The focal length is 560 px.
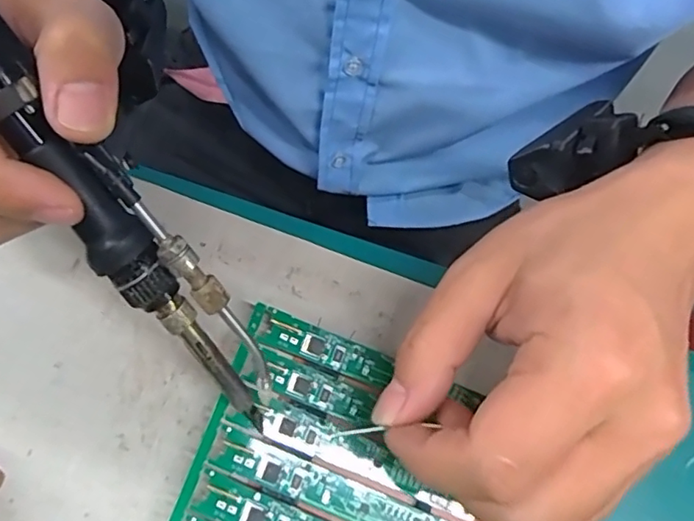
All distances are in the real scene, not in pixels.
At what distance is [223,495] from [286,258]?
102 mm

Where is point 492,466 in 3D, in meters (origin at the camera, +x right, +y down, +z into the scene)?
(0.038, 0.054, 0.167)

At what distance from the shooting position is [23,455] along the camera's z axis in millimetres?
228

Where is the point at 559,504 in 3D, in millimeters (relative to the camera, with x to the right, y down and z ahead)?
(57, 66, 175)

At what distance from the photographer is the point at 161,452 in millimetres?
239

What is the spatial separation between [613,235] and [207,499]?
0.18 meters

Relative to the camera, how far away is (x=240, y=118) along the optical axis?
0.44 metres

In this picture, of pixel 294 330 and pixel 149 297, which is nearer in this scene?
pixel 149 297

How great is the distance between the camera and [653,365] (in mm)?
174

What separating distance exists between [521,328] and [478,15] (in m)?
0.19

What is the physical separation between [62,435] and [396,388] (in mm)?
142

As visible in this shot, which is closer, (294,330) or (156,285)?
(156,285)

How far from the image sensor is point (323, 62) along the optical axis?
0.34 m

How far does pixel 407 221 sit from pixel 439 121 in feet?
0.38

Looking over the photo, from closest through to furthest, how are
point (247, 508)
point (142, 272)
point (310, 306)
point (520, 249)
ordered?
1. point (142, 272)
2. point (520, 249)
3. point (247, 508)
4. point (310, 306)

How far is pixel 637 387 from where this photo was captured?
172mm

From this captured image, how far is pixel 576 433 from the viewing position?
17.0 centimetres

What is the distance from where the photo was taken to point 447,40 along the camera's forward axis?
0.33 meters

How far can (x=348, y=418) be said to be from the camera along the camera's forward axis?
240 mm

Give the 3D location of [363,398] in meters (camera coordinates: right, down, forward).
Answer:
(0.005, 0.055, 0.243)

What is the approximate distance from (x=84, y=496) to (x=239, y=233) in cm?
12.7

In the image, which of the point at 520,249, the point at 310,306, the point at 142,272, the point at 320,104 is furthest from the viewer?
the point at 320,104

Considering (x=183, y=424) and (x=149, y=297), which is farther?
(x=183, y=424)
